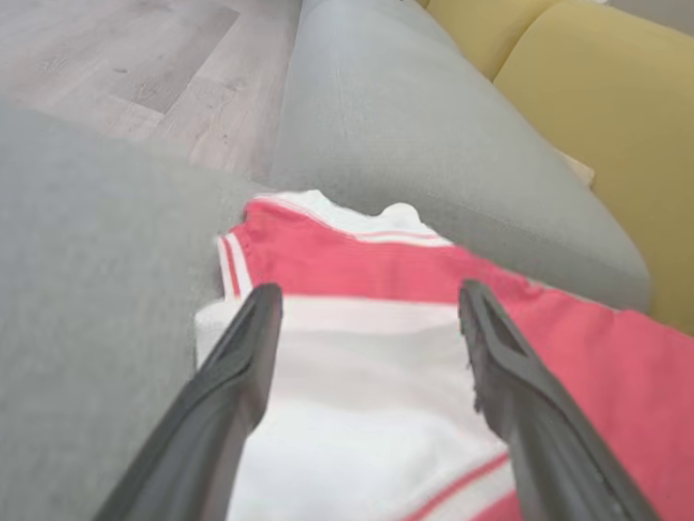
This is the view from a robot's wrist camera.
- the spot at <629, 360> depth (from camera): 32 centimeters.
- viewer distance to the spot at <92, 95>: 101 centimeters.
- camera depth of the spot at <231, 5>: 210 centimeters.
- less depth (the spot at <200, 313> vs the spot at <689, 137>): The spot at <200, 313>.
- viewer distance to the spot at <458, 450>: 18 centimeters.
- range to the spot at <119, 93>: 107 centimeters.
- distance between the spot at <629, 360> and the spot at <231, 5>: 230 centimeters.
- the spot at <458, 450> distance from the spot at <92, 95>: 112 centimeters.
